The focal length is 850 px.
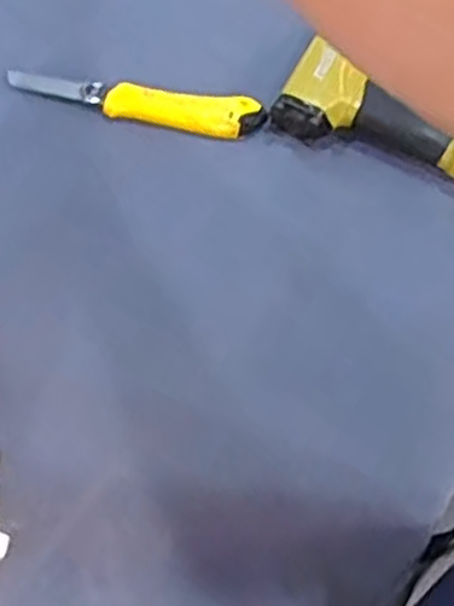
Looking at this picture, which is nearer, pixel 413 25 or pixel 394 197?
pixel 413 25

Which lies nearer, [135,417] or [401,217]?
[135,417]

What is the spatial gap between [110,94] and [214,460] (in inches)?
12.48

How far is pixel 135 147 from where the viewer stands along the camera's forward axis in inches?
27.50

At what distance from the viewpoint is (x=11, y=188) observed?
25.90 inches

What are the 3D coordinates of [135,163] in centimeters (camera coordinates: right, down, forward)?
(-7.5, -11.6, 69.2)

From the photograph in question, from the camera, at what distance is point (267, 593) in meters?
0.597

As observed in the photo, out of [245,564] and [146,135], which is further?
[146,135]

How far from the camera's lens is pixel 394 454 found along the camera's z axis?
638 millimetres

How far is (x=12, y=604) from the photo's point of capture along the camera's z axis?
0.578 metres

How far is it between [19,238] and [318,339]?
243 millimetres

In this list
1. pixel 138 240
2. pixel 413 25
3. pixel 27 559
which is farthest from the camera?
pixel 138 240

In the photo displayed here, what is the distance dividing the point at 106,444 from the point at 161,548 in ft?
0.264

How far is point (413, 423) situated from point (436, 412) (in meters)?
0.021

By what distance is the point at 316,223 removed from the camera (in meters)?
0.693

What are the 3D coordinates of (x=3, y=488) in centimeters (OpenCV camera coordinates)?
(-15.7, 13.0, 59.4)

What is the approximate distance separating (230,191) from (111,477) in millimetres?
248

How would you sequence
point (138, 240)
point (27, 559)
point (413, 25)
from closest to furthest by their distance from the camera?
1. point (413, 25)
2. point (27, 559)
3. point (138, 240)

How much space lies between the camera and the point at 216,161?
0.703 m

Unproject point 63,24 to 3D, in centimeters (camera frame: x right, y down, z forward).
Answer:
(-14.5, -24.8, 73.2)

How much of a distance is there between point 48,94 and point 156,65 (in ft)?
0.352

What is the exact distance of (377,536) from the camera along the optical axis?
2.021ft

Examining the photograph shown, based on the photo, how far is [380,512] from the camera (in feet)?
2.032
